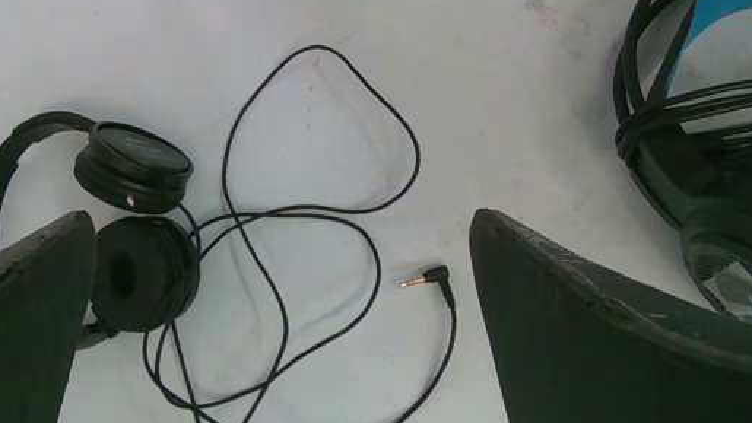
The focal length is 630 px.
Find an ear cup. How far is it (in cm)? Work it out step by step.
Position in the image: (145, 289)
Edges: (145, 218), (145, 331)
Apparent size = 331 - 218 = 113 px
Actual size ≈ 6.5 cm
Distance from the camera = focal length × actual size / apparent size = 630 × 6.5 / 113 = 36.2 cm
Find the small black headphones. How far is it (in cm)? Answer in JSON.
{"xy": [132, 169], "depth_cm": 36.4}
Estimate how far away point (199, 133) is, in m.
0.426
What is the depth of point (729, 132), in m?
0.319
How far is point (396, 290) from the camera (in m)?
0.357
